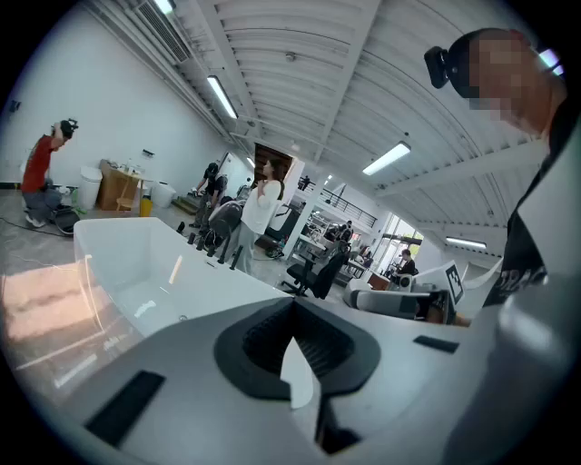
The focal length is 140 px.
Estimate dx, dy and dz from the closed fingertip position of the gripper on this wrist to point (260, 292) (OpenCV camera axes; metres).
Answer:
(-0.204, 0.324, 0.679)

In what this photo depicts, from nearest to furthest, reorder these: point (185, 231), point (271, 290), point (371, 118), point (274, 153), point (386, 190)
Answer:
point (271, 290), point (371, 118), point (185, 231), point (386, 190), point (274, 153)

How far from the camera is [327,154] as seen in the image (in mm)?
2760

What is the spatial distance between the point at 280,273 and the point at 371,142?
2.64 metres

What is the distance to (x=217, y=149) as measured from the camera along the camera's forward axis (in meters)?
3.46

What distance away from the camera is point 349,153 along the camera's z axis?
229.5 centimetres

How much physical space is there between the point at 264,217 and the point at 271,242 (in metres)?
1.87

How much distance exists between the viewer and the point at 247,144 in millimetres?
3666

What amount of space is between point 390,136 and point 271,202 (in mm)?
1830

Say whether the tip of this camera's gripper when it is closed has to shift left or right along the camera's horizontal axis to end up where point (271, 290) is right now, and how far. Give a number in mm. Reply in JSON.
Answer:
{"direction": "left", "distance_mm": 137}

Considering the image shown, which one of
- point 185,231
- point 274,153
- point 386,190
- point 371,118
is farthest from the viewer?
point 274,153

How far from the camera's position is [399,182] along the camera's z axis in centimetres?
214.4

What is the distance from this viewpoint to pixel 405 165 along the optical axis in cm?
171.1

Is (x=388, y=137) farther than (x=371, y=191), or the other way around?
(x=371, y=191)

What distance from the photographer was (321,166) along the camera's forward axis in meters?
3.05

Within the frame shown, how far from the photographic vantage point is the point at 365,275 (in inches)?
125.50

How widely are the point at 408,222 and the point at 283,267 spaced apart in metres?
3.36

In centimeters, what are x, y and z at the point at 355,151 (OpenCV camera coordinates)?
(114.3, -145.1, 212.9)

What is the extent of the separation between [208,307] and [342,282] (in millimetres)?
3157

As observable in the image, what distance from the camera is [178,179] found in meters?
2.76

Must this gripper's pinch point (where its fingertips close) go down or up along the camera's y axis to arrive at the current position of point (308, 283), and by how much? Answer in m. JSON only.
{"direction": "down", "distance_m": 0.566}

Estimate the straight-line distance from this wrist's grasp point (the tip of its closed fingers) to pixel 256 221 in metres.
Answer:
1.30

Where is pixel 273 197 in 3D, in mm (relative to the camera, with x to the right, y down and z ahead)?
(-178, -334, 1307)

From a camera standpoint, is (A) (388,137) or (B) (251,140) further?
(B) (251,140)

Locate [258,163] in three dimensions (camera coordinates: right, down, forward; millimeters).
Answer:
(-1004, -2056, 3779)

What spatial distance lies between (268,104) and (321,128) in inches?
41.12
